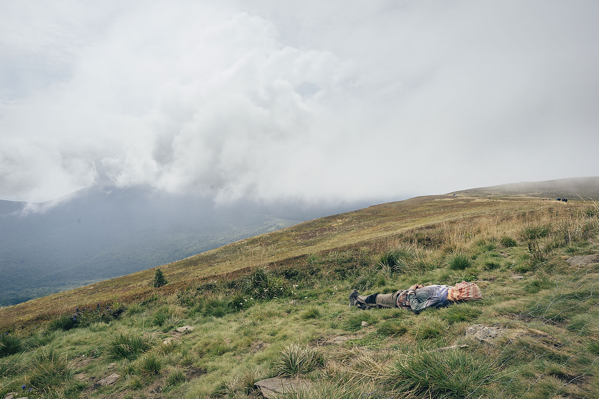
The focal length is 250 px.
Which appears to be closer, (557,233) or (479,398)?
(479,398)

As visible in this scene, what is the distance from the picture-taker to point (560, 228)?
872 centimetres

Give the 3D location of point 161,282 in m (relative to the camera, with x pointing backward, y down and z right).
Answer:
(-20.30, 6.82, -11.25)

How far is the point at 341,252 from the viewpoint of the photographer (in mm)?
15219

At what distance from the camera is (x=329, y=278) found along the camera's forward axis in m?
10.9

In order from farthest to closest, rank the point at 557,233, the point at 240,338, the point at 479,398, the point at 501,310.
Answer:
the point at 557,233
the point at 240,338
the point at 501,310
the point at 479,398

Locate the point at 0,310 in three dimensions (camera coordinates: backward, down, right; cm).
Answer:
(-3331, 1495, -4011)

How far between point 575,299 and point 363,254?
936cm

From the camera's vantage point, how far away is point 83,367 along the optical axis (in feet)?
18.4

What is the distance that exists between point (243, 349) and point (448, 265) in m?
6.88

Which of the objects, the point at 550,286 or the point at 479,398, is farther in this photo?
the point at 550,286

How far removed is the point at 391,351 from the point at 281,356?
6.11 ft

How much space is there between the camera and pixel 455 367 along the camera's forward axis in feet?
9.89

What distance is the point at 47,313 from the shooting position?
1162cm

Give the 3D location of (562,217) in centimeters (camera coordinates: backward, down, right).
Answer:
(-1111, 79, 1175)

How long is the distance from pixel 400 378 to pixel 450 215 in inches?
1559

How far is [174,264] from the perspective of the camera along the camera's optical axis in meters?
49.0

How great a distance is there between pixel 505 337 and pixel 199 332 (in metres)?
7.01

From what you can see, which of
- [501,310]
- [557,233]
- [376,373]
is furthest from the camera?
[557,233]

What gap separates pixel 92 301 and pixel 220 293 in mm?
16706

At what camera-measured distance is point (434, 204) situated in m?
61.4

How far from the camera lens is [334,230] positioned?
49.5 meters

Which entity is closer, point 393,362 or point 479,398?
point 479,398
